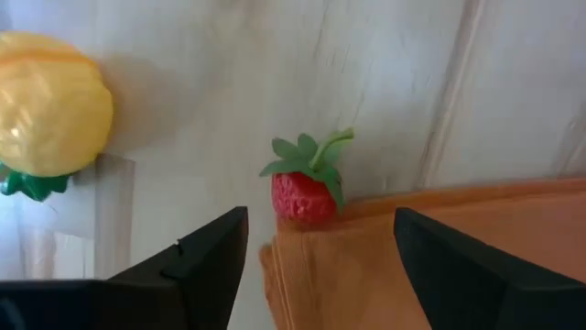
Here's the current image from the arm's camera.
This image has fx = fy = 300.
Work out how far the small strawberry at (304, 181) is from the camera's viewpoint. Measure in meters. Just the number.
0.122
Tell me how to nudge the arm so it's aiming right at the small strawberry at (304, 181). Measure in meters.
left 0.006, up 0.008
